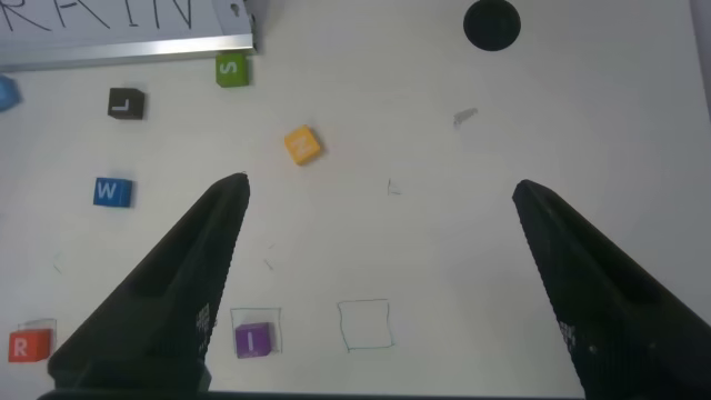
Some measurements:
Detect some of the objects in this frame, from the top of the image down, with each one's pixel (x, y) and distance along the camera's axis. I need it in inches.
1. whiteboard: [33, 33], 14.6 in
2. green letter cube: [231, 69], 14.6 in
3. black letter cube: [123, 103], 14.7 in
4. yellow letter cube: [302, 146], 14.2 in
5. blue letter cube: [108, 191], 14.5 in
6. purple letter cube: [252, 340], 13.7 in
7. red letter cube: [24, 346], 14.2 in

